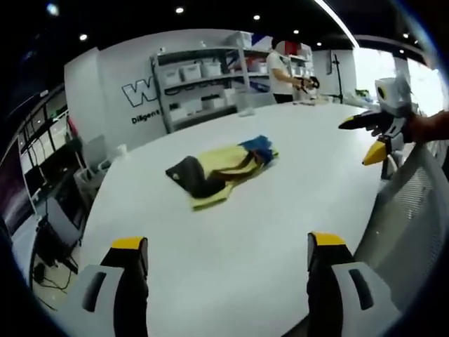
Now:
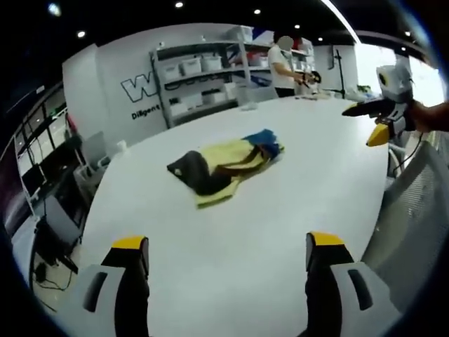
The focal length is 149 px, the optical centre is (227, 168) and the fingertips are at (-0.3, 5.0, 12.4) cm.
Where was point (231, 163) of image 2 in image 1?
[226, 168]
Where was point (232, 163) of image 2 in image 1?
[227, 169]
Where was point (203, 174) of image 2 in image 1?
[199, 178]
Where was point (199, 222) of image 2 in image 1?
[195, 224]
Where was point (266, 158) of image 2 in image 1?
[259, 163]
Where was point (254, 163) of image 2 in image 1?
[248, 168]
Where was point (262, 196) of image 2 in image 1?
[255, 200]
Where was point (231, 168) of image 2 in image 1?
[226, 173]
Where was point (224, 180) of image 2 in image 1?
[219, 184]
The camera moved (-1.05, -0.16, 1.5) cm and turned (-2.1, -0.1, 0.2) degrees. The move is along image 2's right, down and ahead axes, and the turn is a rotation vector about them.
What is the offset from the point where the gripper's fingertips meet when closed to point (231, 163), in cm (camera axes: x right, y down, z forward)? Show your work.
Same point in image 1: (226, 168)
Lens distortion: small
Without the rotation = (226, 168) rotated by (2.1, 0.1, -0.2) degrees = (226, 163)
Disparity in x = 226 - 231 = -5 px, too small to triangulate
Estimated depth ~ 36.2 cm
Right of the camera = (x - centre x) * depth / focal length = (231 - 227) * 36.2 / 149 = 1.0 cm
Down from the camera = (y - centre y) * depth / focal length = (163 - 168) * 36.2 / 149 = -1.2 cm
From the fingertips = (right, down, depth) - fingertips = (1.0, -1.2, 36.2) - (-0.3, 5.0, 12.4) = (1.3, -6.2, 23.8) cm
Between the fingers? no
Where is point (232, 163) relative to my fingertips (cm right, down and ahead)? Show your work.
Same point in image 1: (227, 169)
Lens distortion: small
Without the rotation = (227, 169) rotated by (2.1, 0.1, -0.2) degrees = (227, 164)
Disparity in x = 227 - 232 = -5 px, too small to triangulate
Estimated depth ~ 35.4 cm
Right of the camera ~ 1.2 cm
Down from the camera ~ -1.0 cm
From the fingertips = (right, down, depth) - fingertips = (1.2, -1.0, 35.4) - (-0.3, 5.0, 12.4) = (1.5, -6.0, 23.0) cm
Between the fingers? no
